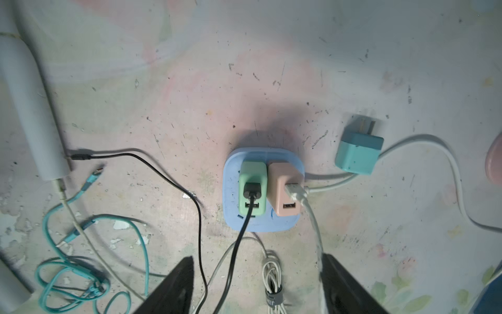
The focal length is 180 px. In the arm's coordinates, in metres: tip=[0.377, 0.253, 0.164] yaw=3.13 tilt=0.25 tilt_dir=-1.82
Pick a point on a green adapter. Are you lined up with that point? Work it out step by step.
Green adapter: pixel (253, 169)
Going straight down, the gripper lands at: (250, 209)
Gap right in the picture: about 0.004 m
Gap up in the picture: about 0.027 m
Picture right, in the arm's axes = (cos(yaw), sin(yaw)) = (cos(3.13), sin(3.13)) = (-1.000, 0.012)
Picture up, in the arm's axes = (-sin(yaw), cos(yaw)) = (-0.012, -1.000)
Move = gap right * picture right + gap up * picture up = 0.004 * (-1.000, 0.012) + 0.027 * (-0.012, -1.000) = (-0.004, -0.027) m
Goal = tip + move = (0.377, 0.253) + (-0.004, -0.027) = (0.373, 0.226) m
Distance to move = sqrt((-0.004)^2 + (-0.027)^2) = 0.027 m
Lined up (within 0.02 m)? 0.027 >= 0.02, so no
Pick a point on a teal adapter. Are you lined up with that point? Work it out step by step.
Teal adapter: pixel (359, 148)
Going straight down, the gripper lands at: (250, 209)
Gap right in the picture: about 0.133 m
Gap up in the picture: about 0.041 m
Picture right, in the arm's axes = (cos(yaw), sin(yaw)) = (cos(3.13), sin(3.13)) = (-1.000, 0.012)
Picture up, in the arm's axes = (-sin(yaw), cos(yaw)) = (-0.012, -1.000)
Move = gap right * picture right + gap up * picture up = 0.133 * (-1.000, 0.012) + 0.041 * (-0.012, -1.000) = (-0.133, -0.039) m
Goal = tip + move = (0.377, 0.253) + (-0.133, -0.039) = (0.244, 0.214) m
Distance to move = sqrt((-0.133)^2 + (-0.039)^2) = 0.139 m
Lined up (within 0.02 m)? 0.139 >= 0.02, so no
